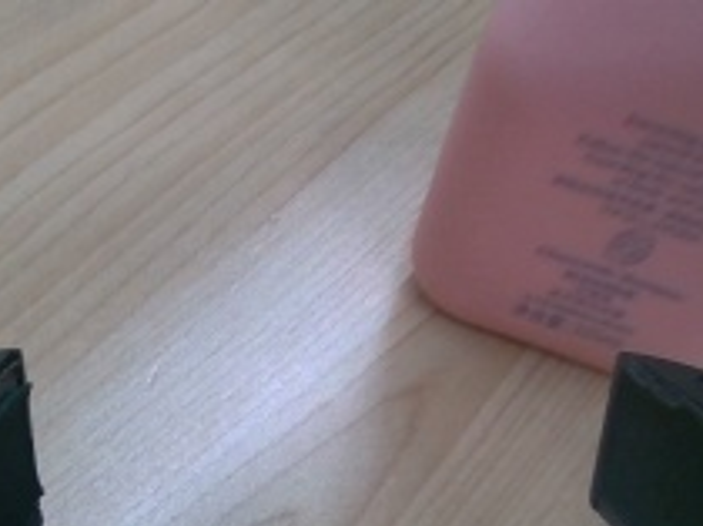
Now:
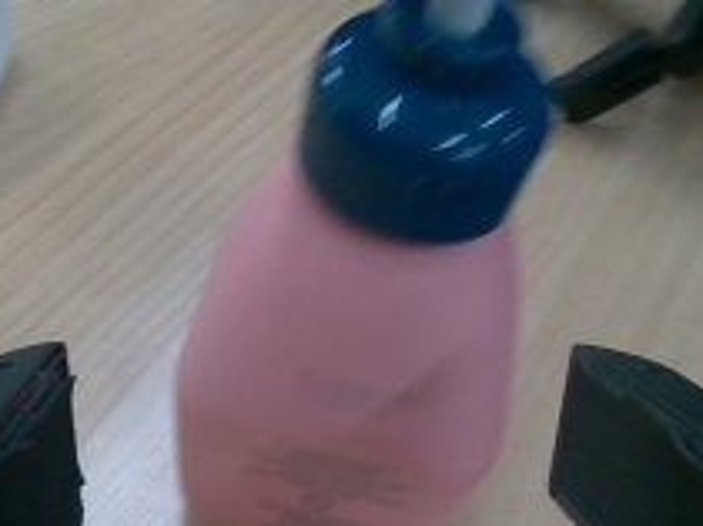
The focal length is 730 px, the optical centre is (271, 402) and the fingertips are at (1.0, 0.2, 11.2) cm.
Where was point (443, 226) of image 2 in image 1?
out of view
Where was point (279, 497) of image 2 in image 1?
[576, 239]
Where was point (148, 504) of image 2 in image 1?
[361, 279]
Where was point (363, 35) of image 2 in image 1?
out of view
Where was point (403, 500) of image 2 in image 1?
out of view
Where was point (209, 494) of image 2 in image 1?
[473, 234]
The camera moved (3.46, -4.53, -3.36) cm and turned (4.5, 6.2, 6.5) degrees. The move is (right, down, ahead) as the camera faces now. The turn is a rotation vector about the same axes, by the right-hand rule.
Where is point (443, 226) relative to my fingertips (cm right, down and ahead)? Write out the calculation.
Same point in image 1: out of view, so can't triangulate
Estimated depth ≈ 11.1 cm
Right of the camera = (x − centre x) × depth ÷ focal length = (443 − 271) × 11.1 ÷ 730 = 2.6 cm
Down from the camera = (y − centre y) × depth ÷ focal length = (226 − 402) × 11.1 ÷ 730 = -2.7 cm
From the fingertips = (right, down, depth) − fingertips = (2.6, -2.7, 11.1) − (1.0, 0.2, 11.2) = (1.6, -2.9, -0.1) cm
If I closed now, would that point be between the fingertips? no
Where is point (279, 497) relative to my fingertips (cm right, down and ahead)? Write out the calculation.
Same point in image 1: (576, 239)
Lens distortion: small
With the camera's turn undone = (576, 239) rotated by (-4.5, -6.2, -6.5) degrees = (467, 276)
Parallax in y = 276 − 497 = -221 px
Pixels from centre = 276 − 402 = -126 px
Depth = (focal length × move down − pixels from centre × move ahead) ÷ parallax = (730 × (-4.53) − (-126) × (-3.36)) ÷ (-221) = (-3306.9 − 423.36) ÷ (-221) = -3730.26 ÷ (-221) = 16.9 cm
Right of the camera = (x − centre x) × depth ÷ focal length = (279 − 271) × 16.9 ÷ 730 = 0.2 cm
Down from the camera = (y − centre y) × depth ÷ focal length = (497 − 402) × 16.9 ÷ 730 = 2.2 cm
From the fingertips = (right, down, depth) − fingertips = (0.2, 2.2, 16.9) − (1.0, 0.2, 11.2) = (-0.8, 2.0, 5.7) cm
If I closed now, would that point be between the fingertips? no
